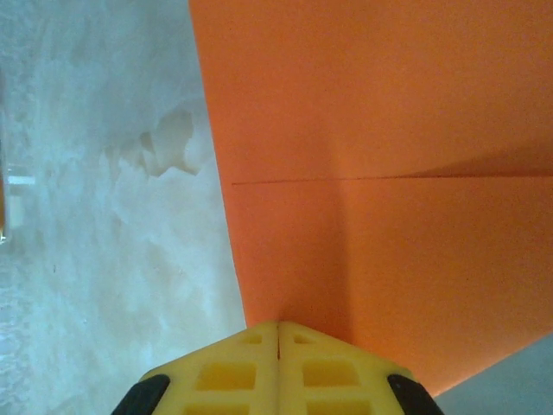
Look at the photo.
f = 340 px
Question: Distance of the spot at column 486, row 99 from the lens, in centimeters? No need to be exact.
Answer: 7 cm.

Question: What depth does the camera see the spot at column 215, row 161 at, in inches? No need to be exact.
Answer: 5 in.

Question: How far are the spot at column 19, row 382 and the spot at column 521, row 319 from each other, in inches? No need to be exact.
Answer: 15 in.

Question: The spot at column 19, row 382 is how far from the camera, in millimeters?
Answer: 294 mm.

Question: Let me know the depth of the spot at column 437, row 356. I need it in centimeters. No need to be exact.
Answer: 8 cm.

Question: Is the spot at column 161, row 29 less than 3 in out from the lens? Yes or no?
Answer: No.

